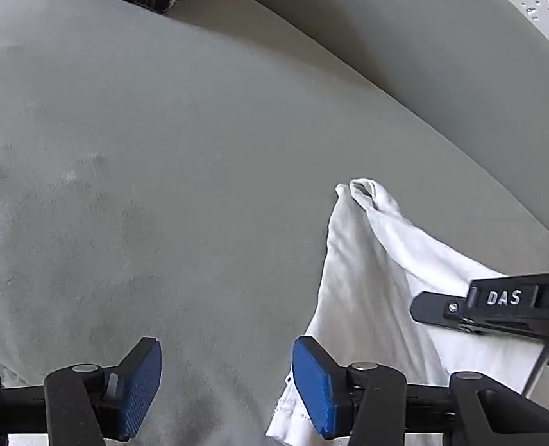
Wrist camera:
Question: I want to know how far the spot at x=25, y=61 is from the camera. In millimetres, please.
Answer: 325 millimetres

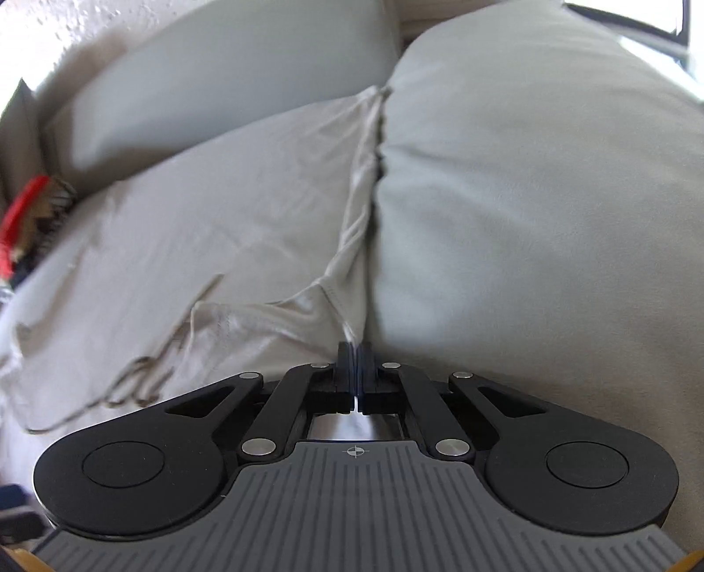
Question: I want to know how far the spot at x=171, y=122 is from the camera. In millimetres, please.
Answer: 437 millimetres

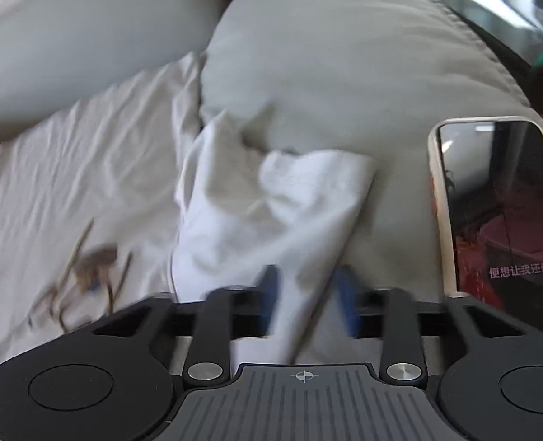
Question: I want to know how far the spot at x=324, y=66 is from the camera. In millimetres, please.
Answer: 229 millimetres

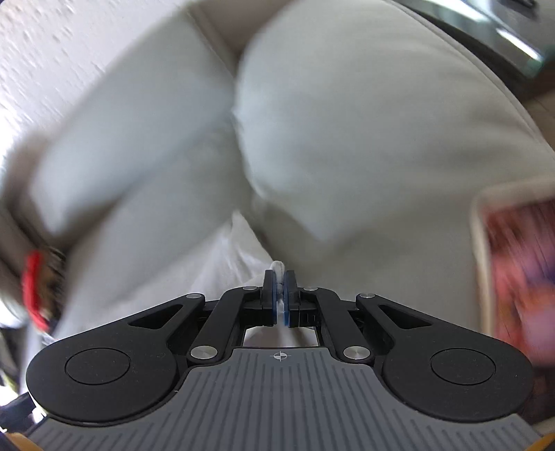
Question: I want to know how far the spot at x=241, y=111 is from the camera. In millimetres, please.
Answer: 414 millimetres

